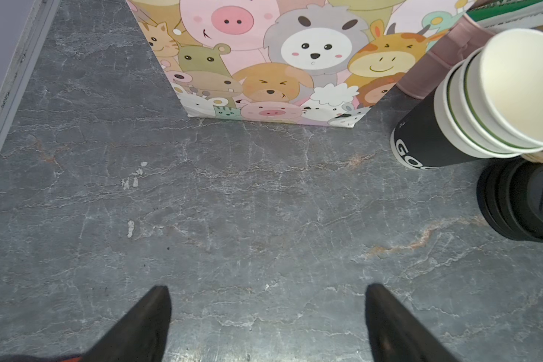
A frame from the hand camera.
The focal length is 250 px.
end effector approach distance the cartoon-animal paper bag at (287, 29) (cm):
12.5
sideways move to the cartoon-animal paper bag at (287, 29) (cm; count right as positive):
1.8
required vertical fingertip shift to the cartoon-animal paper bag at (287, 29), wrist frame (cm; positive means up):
8.5
